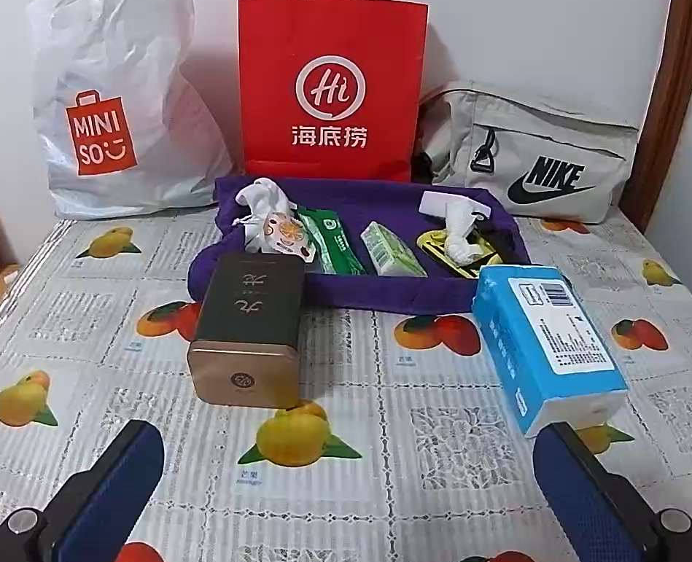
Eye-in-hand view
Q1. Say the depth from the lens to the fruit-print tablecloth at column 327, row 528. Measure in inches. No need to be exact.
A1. Close to 10 in.

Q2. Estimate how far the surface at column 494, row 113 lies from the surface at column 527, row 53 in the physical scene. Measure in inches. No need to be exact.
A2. Just about 7 in.

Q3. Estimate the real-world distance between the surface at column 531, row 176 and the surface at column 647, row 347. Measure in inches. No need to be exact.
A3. I'd say 11 in.

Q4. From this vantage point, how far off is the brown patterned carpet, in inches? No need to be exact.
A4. No brown patterned carpet in view, so I can't say.

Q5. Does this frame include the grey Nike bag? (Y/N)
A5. Y.

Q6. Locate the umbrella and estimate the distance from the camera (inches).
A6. I can't see the umbrella here.

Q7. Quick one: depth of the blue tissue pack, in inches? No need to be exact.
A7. The depth is 13 in.

